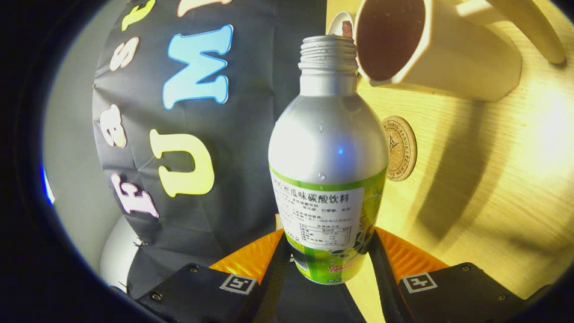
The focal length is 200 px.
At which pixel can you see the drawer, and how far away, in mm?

The camera can't see the drawer from here.

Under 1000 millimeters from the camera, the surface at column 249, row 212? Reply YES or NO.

YES.

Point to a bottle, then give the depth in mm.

column 328, row 157, 74 millimeters

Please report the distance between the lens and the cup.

44 millimeters.

